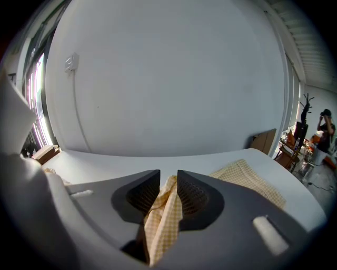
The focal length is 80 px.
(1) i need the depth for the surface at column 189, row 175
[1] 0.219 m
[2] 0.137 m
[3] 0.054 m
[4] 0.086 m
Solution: [4] 0.086 m
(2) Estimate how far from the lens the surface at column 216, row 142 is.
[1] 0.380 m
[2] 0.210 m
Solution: [1] 0.380 m
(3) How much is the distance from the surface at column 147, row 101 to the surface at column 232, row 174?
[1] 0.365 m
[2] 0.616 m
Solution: [1] 0.365 m
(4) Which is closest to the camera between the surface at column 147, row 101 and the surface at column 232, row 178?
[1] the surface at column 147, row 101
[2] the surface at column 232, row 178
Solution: [2] the surface at column 232, row 178
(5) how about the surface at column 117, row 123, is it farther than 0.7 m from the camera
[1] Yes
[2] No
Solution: [2] No
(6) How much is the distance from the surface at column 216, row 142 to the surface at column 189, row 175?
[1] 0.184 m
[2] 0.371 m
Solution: [2] 0.371 m
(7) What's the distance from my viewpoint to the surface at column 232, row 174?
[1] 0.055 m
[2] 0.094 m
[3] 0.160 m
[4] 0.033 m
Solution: [3] 0.160 m
